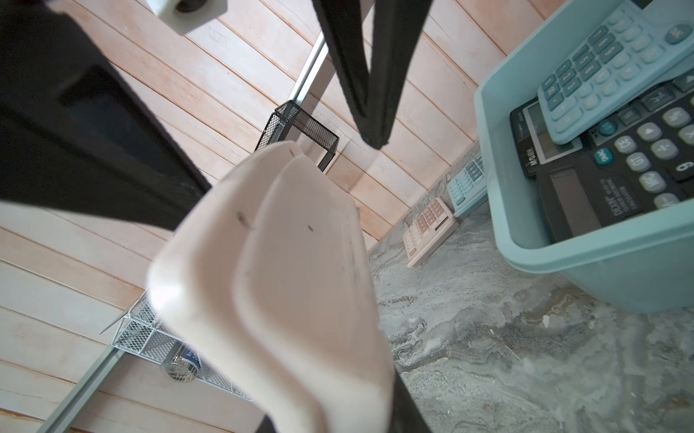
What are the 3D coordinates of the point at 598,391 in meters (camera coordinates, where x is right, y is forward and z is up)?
(0.223, 0.209, -0.137)

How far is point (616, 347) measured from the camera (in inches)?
8.37

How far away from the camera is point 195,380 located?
1.666ft

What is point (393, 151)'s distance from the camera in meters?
0.598

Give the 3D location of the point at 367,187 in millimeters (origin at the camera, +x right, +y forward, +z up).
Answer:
(71, 651, 86)

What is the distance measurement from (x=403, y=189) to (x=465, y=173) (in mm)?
188

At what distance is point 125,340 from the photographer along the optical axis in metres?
0.425

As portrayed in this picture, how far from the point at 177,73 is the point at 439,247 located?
66.6 centimetres

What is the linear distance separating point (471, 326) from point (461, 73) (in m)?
0.463

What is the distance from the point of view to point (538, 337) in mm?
264

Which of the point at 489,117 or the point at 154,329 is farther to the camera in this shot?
the point at 154,329

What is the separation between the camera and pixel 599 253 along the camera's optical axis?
0.411 feet

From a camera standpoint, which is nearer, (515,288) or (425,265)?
(515,288)

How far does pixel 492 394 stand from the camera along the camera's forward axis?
0.277 meters

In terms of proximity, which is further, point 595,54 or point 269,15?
point 269,15

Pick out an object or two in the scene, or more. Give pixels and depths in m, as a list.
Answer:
- storage box (601, 270): 0.151 m

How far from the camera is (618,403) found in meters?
0.198

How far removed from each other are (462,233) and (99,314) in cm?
74.0
